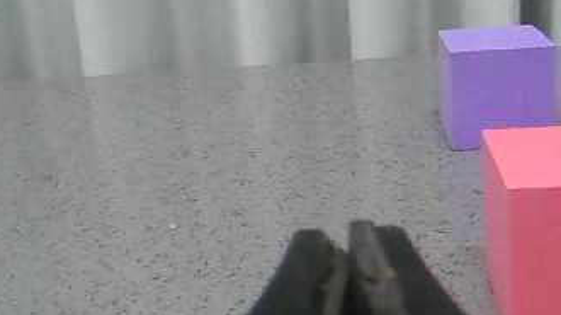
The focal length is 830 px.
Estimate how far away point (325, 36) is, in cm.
73.9
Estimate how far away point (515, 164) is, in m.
0.301
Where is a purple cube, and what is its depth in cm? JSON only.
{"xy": [497, 70], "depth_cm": 47.7}
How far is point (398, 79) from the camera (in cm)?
64.6
